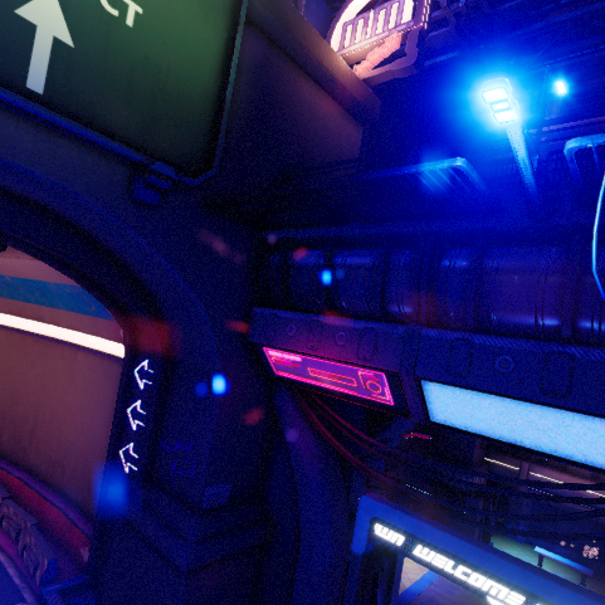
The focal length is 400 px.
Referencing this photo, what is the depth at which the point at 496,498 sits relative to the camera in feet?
77.5

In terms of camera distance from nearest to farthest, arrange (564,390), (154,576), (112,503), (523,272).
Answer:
(564,390), (523,272), (154,576), (112,503)

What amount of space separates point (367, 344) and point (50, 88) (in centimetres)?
760

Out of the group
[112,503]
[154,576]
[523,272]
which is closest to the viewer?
[523,272]

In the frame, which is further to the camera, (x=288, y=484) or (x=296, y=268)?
(x=288, y=484)

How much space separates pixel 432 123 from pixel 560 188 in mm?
19313

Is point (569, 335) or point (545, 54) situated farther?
point (545, 54)

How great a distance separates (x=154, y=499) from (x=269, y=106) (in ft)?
39.1

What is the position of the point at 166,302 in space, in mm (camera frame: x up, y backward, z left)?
(-23, -11340, 3919)

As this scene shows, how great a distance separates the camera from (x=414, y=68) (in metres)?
13.5

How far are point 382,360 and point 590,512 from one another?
170 inches

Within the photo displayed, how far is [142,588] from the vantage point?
35.7 ft

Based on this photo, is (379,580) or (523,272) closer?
(523,272)

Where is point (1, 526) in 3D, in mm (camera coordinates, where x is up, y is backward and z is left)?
(-9144, -15270, 12279)

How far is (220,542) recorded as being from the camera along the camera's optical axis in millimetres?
10376

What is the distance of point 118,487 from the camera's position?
12.3 meters

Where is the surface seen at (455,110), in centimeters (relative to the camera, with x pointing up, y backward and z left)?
(1068, -2365, -849)

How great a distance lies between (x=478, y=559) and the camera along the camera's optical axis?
222 inches

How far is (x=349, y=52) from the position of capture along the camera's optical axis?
15116 mm

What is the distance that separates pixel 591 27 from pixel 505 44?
67.4 ft

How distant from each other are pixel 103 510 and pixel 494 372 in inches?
525

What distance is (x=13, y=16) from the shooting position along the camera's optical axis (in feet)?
20.8

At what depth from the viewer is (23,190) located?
842 centimetres
